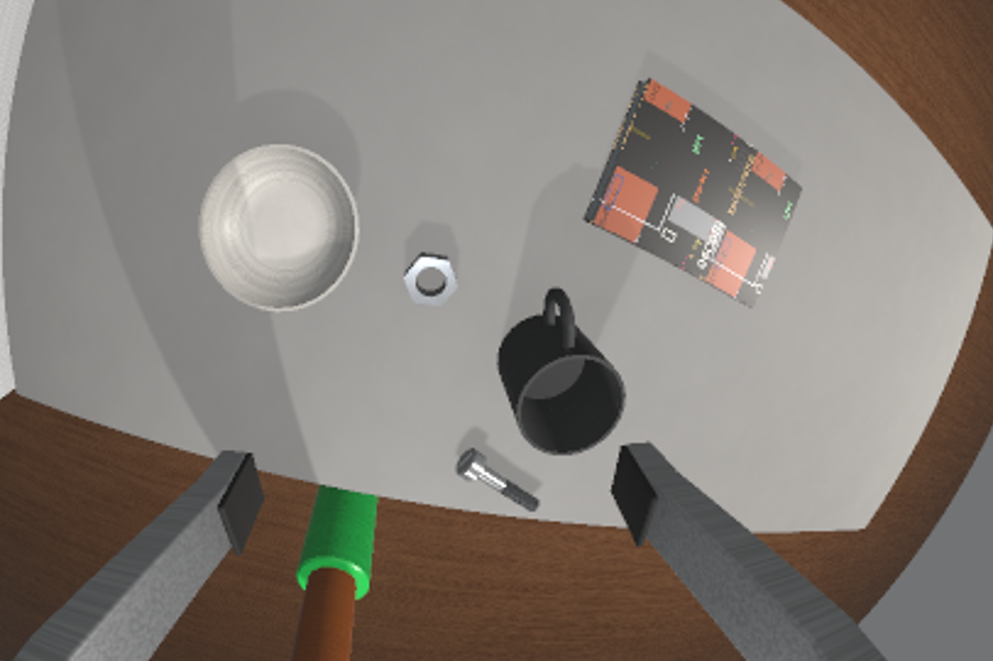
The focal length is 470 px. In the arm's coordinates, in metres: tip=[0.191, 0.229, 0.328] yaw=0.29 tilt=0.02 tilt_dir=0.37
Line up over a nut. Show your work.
Nut: pixel (431, 295)
Going straight down, the gripper lands at: (425, 268)
Gap right in the image ~ 0.005 m
Gap up in the image ~ -0.019 m
Image right, in the arm's axes = (cos(yaw), sin(yaw)) = (cos(0.29), sin(0.29)) = (0.958, 0.286)
Image up, in the arm's axes = (-sin(yaw), cos(yaw)) = (-0.286, 0.958)
Move = gap right * image right + gap up * image up = 0.005 * (0.958, 0.286) + (-0.019) * (-0.286, 0.958) = (0.010, -0.017) m
Goal = tip + move = (0.191, 0.229) + (0.010, -0.017) = (0.201, 0.212) m
Length of the move = sqrt(0.010**2 + (-0.017)**2) = 0.01972 m
Lined up to begin with (within 0.02 m)? 0.01972 < 0.02, so yes
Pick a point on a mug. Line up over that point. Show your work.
Mug: pixel (566, 390)
Going straight down, the gripper lands at: (425, 268)
Gap right in the image ~ 0.131 m
Gap up in the image ~ -0.116 m
Image right, in the arm's axes = (cos(yaw), sin(yaw)) = (cos(0.29), sin(0.29)) = (0.958, 0.286)
Image up, in the arm's axes = (-sin(yaw), cos(yaw)) = (-0.286, 0.958)
Move = gap right * image right + gap up * image up = 0.131 * (0.958, 0.286) + (-0.116) * (-0.286, 0.958) = (0.159, -0.074) m
Goal = tip + move = (0.191, 0.229) + (0.159, -0.074) = (0.350, 0.155) m
Length of the move = sqrt(0.159**2 + (-0.074)**2) = 0.175 m
Lined up to begin with (within 0.02 m)? 0.175 >= 0.02, so no
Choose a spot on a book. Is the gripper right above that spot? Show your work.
Book: pixel (693, 194)
Going straight down, the gripper lands at: (425, 268)
Gap right in the image ~ 0.232 m
Gap up in the image ~ 0.075 m
Image right, in the arm's axes = (cos(yaw), sin(yaw)) = (cos(0.29), sin(0.29)) = (0.958, 0.286)
Image up, in the arm's axes = (-sin(yaw), cos(yaw)) = (-0.286, 0.958)
Move = gap right * image right + gap up * image up = 0.232 * (0.958, 0.286) + 0.075 * (-0.286, 0.958) = (0.201, 0.138) m
Goal = tip + move = (0.191, 0.229) + (0.201, 0.138) = (0.392, 0.367) m
Length of the move = sqrt(0.201**2 + 0.138**2) = 0.244 m
Lined up (within 0.02 m)? 0.244 >= 0.02, so no
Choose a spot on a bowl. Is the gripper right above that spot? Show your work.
Bowl: pixel (280, 228)
Going straight down, the gripper lands at: (425, 268)
Gap right in the image ~ -0.121 m
Gap up in the image ~ 0.040 m
Image right, in the arm's axes = (cos(yaw), sin(yaw)) = (cos(0.29), sin(0.29)) = (0.958, 0.286)
Image up, in the arm's axes = (-sin(yaw), cos(yaw)) = (-0.286, 0.958)
Move = gap right * image right + gap up * image up = -0.121 * (0.958, 0.286) + 0.040 * (-0.286, 0.958) = (-0.127, 0.004) m
Goal = tip + move = (0.191, 0.229) + (-0.127, 0.004) = (0.064, 0.233) m
Length of the move = sqrt((-0.127)**2 + 0.004**2) = 0.127 m
Lined up (within 0.02 m)? 0.127 >= 0.02, so no
